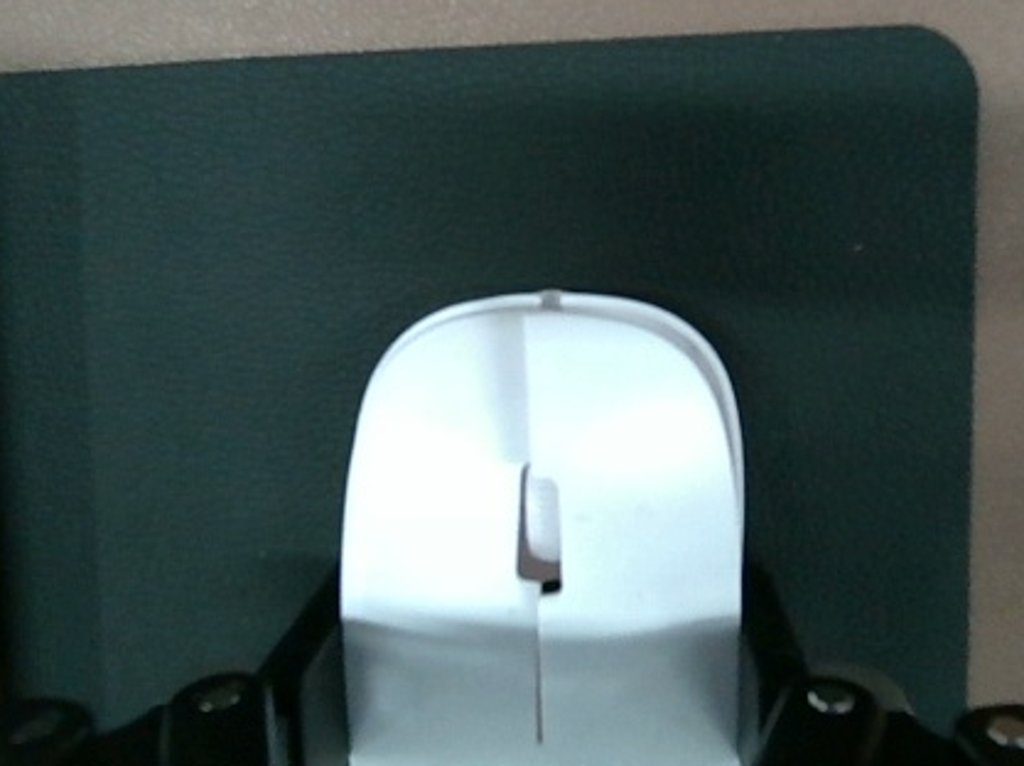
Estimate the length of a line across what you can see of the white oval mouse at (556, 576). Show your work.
Physical size ≈ 5.6 cm
Edge pixels: (340, 576), (740, 576)
Size in pixels = 740 - 340 = 400 px
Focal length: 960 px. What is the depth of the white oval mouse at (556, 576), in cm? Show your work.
Depth = focal length * physical size / size in pixels = 960 * 5.6 / 400 = 13.4 cm
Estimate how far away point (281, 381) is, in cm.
14.6
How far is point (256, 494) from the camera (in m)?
0.15
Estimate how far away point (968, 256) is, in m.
0.14
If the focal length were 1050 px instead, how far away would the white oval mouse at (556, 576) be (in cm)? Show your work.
Depth = focal length * physical size / size in pixels = 1050 * 5.6 / 400 = 14.7 cm
